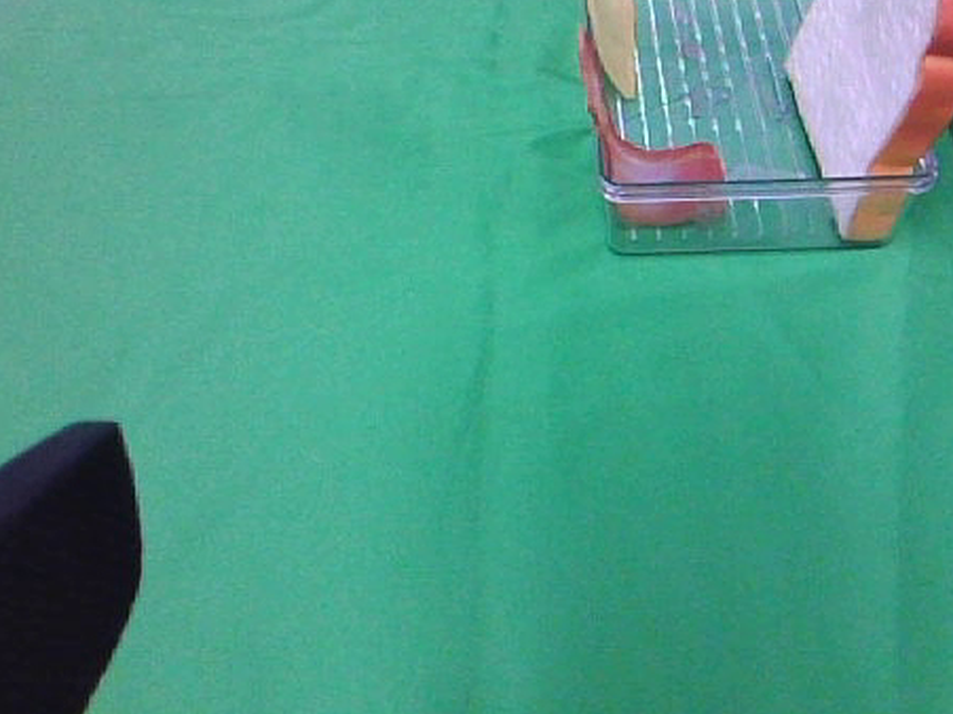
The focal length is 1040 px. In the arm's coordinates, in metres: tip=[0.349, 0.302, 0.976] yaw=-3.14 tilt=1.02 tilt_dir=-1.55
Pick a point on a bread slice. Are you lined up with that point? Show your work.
Bread slice: pixel (894, 22)
Where the gripper would land, going straight down: below the picture
Offset right in the picture ≈ 0.130 m
Offset up in the picture ≈ 0.251 m
Picture right, in the arm's axes = (cos(yaw), sin(yaw)) = (cos(-3.14), sin(-3.14)) = (-1.000, -0.002)
Picture up, in the arm's axes = (-sin(yaw), cos(yaw)) = (0.002, -1.000)
Move = offset right × picture right + offset up × picture up = 0.130 × (-1.000, -0.002) + 0.251 × (0.002, -1.000) = (-0.129, -0.251) m
Target = tip + move = (0.349, 0.302) + (-0.129, -0.251) = (0.220, 0.051) m
Length of the move = √((-0.129)² + (-0.251)²) = 0.282 m
Lined up (within 0.02 m)? 0.282 ≥ 0.02, so no
